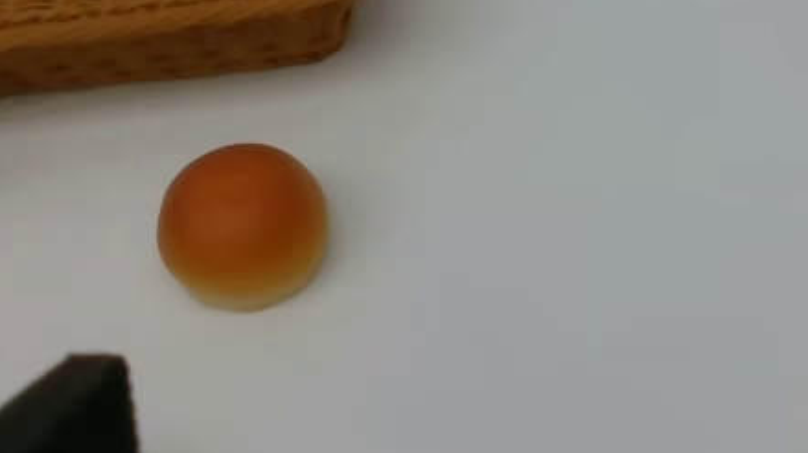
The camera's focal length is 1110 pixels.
**Question:** Looking at the gripper, is the peach off to its left or its right?
**Answer:** Left.

**Question:** How should I move, left or right, to get my gripper in line with the orange-tan basket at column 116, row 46?
**Answer:** Left.

**Question:** In the direction the gripper is pointing, how far off is the peach? Roughly is fine.
**Answer:** ~28 centimetres.

**Question:** How far should I advance the hand so its fingertips are level with the orange-tan basket? Roughly is fine.
**Answer:** ~38 centimetres.

